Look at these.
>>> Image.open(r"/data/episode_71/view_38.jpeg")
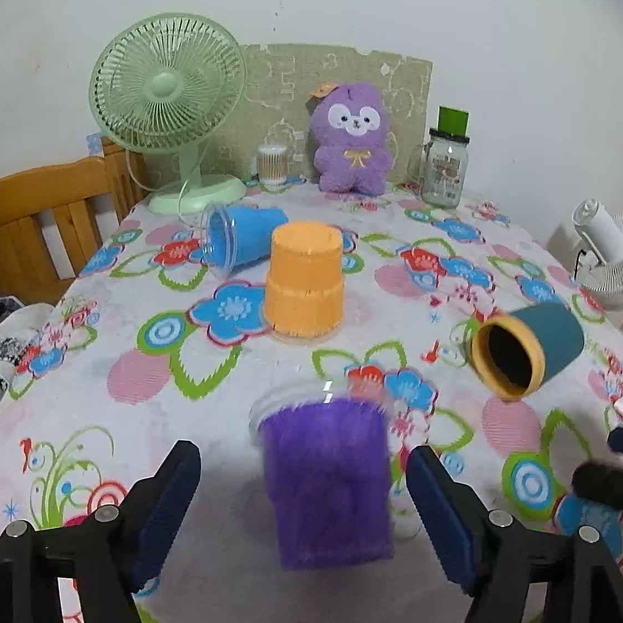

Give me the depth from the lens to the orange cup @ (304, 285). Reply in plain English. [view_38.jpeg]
240 mm, roughly.
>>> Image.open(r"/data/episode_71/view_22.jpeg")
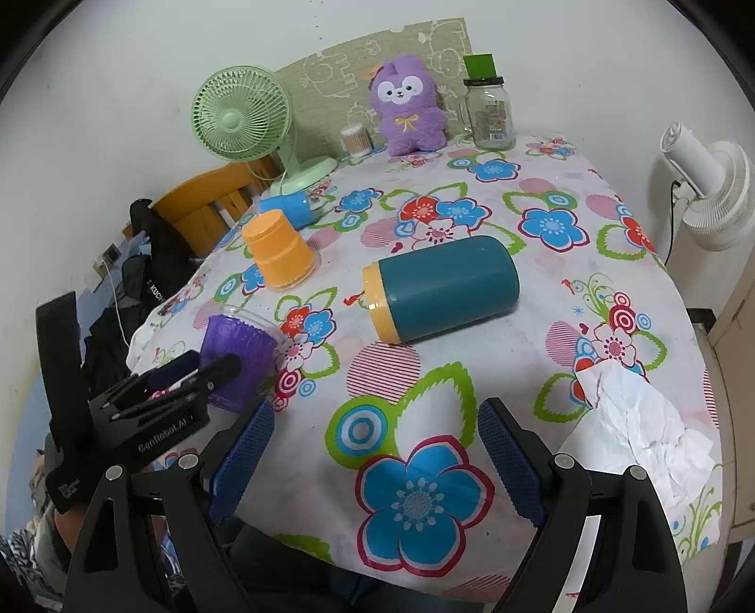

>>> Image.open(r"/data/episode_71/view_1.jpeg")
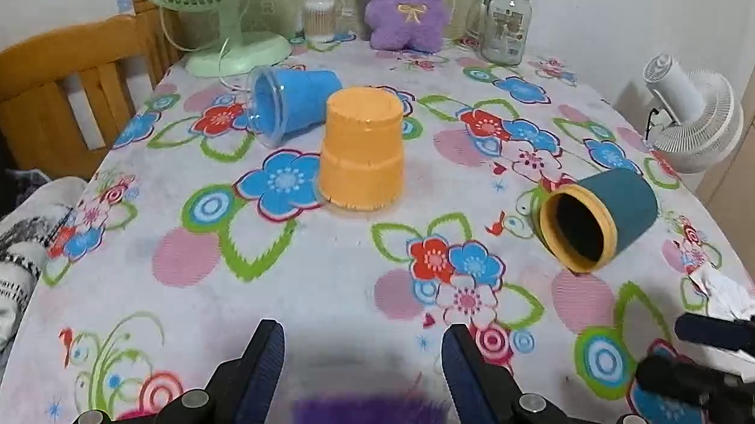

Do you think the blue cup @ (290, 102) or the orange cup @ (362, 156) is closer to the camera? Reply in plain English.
The orange cup is closer.
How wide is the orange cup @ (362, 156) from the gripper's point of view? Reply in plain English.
About 59 mm, judging by the image.
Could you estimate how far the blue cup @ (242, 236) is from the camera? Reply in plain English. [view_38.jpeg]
Looks like 309 mm.
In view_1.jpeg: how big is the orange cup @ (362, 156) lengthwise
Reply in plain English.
Approximately 91 mm.
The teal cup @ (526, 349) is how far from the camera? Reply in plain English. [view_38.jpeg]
Roughly 196 mm.
